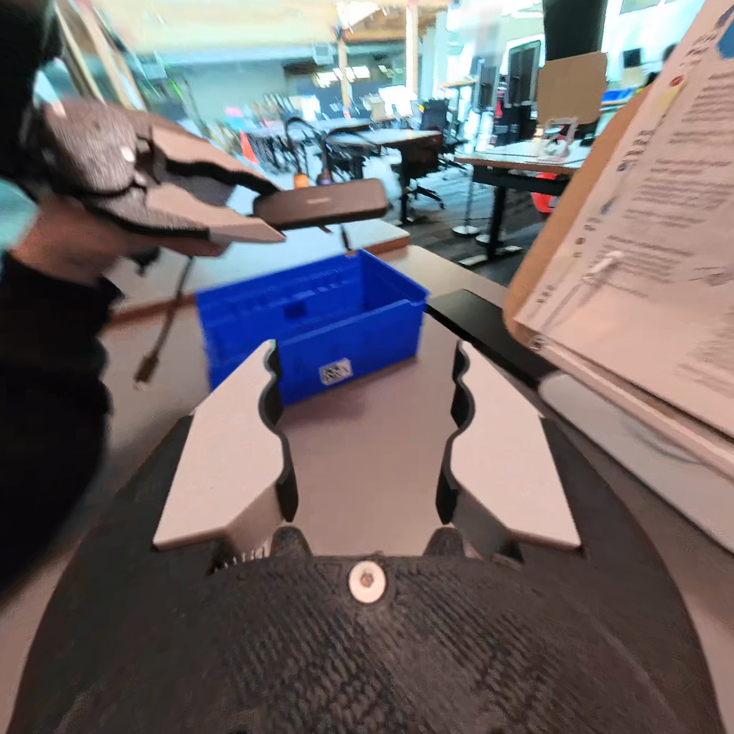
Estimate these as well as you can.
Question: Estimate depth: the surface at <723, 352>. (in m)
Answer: approximately 0.204 m

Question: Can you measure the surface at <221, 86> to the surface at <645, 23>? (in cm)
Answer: approximately 622.5 cm

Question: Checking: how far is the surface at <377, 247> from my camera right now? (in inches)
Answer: approximately 31.1 in

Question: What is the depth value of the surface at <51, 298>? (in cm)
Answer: approximately 24.0 cm

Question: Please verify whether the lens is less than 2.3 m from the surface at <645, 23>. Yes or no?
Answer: no

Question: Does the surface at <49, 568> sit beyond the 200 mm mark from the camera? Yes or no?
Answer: yes

